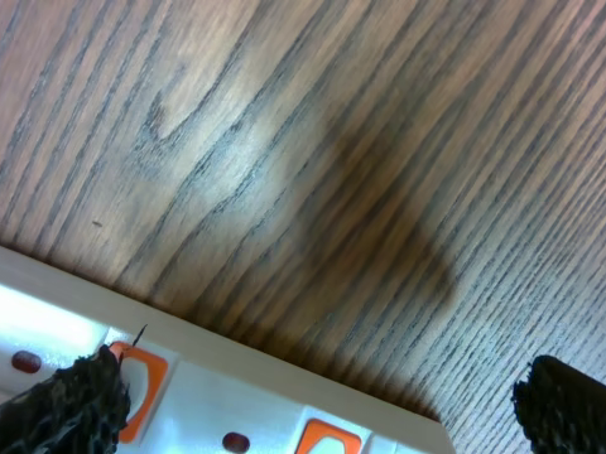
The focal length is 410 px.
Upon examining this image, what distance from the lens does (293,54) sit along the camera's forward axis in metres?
0.109

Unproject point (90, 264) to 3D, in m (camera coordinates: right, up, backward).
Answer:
(-0.061, -0.011, -0.123)

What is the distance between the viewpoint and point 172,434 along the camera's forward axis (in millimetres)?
103

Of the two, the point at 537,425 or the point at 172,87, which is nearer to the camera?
the point at 537,425

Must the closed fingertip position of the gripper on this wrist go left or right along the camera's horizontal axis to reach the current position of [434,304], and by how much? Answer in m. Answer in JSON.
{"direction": "right", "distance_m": 0.033}

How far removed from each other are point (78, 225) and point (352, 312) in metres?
0.083

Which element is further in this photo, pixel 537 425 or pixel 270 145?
pixel 270 145

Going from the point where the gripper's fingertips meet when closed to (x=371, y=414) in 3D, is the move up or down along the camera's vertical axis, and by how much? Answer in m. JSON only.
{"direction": "down", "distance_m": 0.018}

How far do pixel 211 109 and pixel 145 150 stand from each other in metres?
0.022

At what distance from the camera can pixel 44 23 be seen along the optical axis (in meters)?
0.111

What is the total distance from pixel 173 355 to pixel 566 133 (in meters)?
0.120

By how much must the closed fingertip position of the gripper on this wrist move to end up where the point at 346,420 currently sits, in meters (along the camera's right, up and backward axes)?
(0.005, -0.016, -0.012)

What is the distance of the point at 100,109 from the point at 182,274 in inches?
1.99

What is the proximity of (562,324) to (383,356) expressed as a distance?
55mm

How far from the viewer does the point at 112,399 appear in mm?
92

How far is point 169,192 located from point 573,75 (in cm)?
11.5

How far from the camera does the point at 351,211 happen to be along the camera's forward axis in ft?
0.379

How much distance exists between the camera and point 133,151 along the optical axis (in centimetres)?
11.6

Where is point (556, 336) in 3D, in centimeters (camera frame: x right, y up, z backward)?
(7.7, -3.3, -11.9)

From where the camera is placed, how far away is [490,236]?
115mm

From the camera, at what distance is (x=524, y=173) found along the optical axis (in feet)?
0.363

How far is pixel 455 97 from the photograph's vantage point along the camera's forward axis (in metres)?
0.108

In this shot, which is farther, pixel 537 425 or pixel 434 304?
pixel 434 304

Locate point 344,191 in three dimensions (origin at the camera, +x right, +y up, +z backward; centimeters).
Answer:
(1.2, 1.0, -11.5)

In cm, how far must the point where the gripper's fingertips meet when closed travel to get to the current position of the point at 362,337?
3.0
